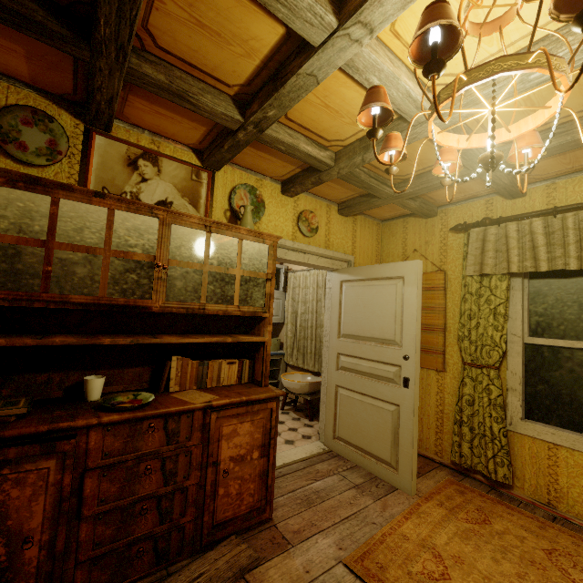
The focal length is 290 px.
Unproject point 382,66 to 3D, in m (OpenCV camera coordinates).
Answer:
(0.45, -1.11, 1.45)

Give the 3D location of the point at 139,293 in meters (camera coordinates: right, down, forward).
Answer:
(-0.92, 0.01, 1.77)

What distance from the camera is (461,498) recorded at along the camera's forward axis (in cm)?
258

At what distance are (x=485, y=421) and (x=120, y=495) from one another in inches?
120

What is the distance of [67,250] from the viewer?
158 centimetres

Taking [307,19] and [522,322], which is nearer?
[307,19]

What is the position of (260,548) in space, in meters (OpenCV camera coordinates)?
(-0.20, 1.71, 1.93)

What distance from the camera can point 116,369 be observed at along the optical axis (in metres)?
2.03

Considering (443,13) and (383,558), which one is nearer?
(443,13)

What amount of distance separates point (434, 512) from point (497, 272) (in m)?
2.18

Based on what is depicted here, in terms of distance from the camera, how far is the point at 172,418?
1802mm

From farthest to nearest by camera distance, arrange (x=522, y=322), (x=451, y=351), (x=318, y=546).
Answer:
(x=451, y=351) > (x=522, y=322) > (x=318, y=546)

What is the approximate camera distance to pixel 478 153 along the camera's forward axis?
7.03ft

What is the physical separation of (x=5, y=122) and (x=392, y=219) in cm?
381

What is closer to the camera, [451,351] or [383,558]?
[383,558]

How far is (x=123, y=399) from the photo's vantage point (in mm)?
1829

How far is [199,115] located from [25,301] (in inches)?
62.5

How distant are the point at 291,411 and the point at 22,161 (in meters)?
4.26

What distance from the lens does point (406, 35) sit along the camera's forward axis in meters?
1.39

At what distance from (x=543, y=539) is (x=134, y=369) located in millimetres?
3241

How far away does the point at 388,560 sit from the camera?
6.17ft

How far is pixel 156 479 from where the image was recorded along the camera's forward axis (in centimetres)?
172

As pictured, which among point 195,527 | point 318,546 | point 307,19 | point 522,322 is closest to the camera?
point 307,19
